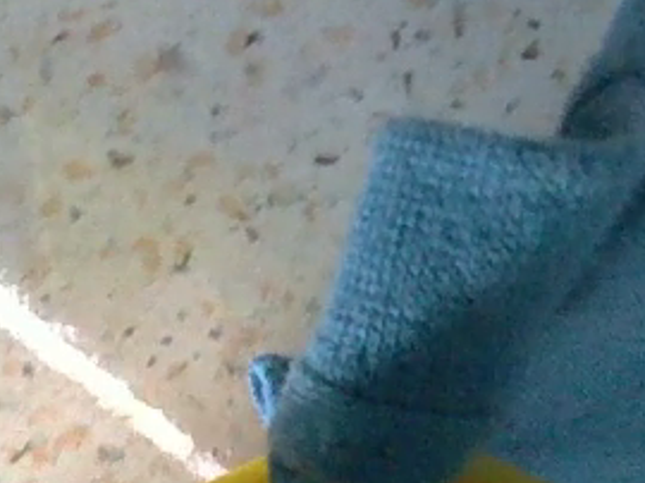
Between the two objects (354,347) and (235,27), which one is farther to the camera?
(235,27)

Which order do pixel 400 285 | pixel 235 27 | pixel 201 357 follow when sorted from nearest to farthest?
1. pixel 400 285
2. pixel 235 27
3. pixel 201 357

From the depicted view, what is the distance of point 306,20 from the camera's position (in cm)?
9.7

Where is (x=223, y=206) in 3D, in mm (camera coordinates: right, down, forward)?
(-11, -4, 106)

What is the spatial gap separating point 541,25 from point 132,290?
2.20 inches

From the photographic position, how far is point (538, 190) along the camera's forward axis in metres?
0.06

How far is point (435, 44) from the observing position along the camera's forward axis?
102mm

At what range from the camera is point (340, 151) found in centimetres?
10.6

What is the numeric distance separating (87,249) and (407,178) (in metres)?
0.05

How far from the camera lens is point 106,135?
0.10 metres

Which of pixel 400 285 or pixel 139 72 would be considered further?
pixel 139 72

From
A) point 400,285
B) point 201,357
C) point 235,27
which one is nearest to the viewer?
point 400,285

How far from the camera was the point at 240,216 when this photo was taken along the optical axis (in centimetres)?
10.7

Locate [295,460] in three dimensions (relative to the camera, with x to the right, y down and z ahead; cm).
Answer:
(-0.2, 1.6, 7.1)

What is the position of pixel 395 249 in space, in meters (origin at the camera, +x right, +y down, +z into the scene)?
(0.005, 0.000, 0.064)

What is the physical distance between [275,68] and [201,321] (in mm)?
33

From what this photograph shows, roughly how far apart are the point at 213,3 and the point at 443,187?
4.2 cm

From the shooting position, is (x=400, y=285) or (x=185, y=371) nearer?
(x=400, y=285)

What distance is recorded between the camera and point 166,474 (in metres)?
0.12

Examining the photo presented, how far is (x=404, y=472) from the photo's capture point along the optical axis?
70 mm

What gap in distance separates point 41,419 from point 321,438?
57 mm

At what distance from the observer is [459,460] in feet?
0.23
